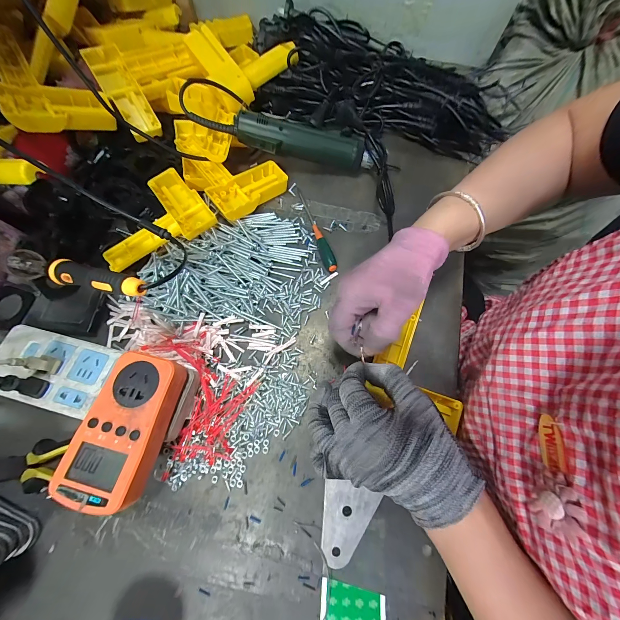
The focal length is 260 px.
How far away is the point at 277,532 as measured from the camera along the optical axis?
269mm

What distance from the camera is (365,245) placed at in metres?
0.381

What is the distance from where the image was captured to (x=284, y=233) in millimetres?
383

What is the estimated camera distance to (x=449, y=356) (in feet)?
1.081

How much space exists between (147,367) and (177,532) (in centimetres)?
17.7

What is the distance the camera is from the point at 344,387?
216 millimetres

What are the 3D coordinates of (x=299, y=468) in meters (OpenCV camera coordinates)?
(-0.011, 0.174, 0.290)

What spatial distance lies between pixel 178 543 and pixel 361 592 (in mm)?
188

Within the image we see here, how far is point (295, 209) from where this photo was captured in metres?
0.402

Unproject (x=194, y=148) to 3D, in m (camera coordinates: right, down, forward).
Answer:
(-0.174, -0.243, 0.398)

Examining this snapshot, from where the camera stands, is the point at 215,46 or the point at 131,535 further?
the point at 215,46

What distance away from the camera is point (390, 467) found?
0.586ft

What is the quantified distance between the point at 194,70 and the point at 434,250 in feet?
1.540

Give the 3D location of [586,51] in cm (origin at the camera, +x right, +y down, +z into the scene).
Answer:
(49.2, -46.0, 47.0)

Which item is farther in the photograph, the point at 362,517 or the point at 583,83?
the point at 583,83

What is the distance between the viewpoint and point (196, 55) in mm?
391

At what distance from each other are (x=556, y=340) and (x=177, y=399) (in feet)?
1.086

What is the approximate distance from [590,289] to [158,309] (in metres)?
0.416

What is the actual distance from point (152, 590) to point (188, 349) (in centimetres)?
23.4

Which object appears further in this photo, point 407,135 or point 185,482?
point 407,135

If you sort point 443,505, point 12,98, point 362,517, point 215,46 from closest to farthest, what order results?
point 443,505 < point 362,517 < point 12,98 < point 215,46

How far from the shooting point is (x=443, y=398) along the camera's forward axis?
11.32 inches

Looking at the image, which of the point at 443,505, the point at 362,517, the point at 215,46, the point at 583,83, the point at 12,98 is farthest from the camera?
the point at 583,83
